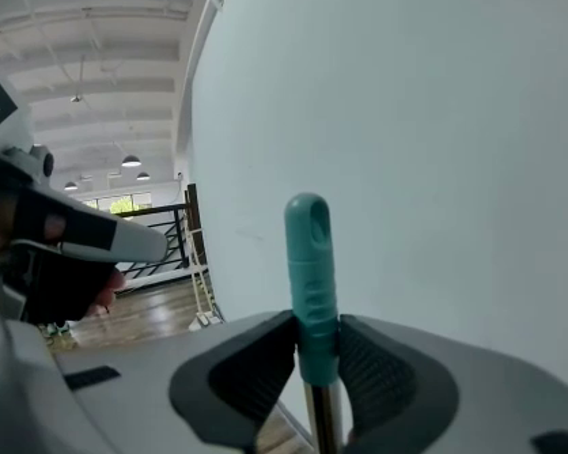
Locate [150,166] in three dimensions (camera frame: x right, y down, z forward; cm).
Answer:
(-422.1, -178.0, 584.9)

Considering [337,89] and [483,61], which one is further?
[337,89]

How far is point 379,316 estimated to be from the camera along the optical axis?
0.255 m

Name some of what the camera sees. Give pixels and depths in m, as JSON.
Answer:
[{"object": "mop", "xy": [307, 269], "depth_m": 0.099}]

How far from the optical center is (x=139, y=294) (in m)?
2.890

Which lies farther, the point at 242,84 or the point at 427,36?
the point at 242,84

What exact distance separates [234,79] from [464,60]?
72.1 centimetres

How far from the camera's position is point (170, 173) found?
5.795m

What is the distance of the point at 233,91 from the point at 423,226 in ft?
2.450

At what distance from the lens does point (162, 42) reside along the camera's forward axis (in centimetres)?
257.2

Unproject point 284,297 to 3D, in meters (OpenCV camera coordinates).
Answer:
(-0.001, 0.179, 0.520)

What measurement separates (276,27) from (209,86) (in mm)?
795

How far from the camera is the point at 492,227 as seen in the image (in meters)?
0.123

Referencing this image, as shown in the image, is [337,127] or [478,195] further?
[337,127]

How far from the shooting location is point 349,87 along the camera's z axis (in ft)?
0.754

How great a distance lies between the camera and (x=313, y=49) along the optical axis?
0.897 feet

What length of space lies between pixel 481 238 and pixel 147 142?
7.050 m

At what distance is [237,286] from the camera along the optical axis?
98.1cm
